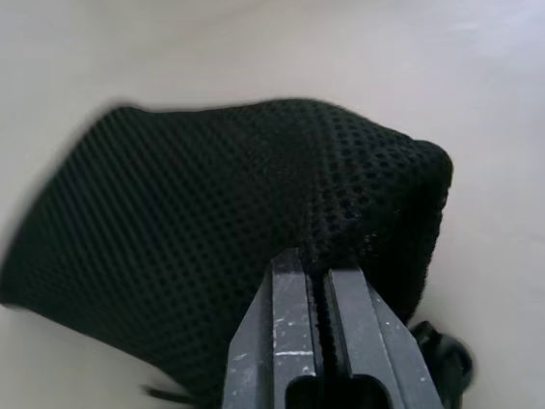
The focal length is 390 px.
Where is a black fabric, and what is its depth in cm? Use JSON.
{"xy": [147, 243], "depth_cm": 12.2}
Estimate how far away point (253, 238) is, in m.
0.110
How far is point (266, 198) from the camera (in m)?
0.115
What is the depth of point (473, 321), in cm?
10.2
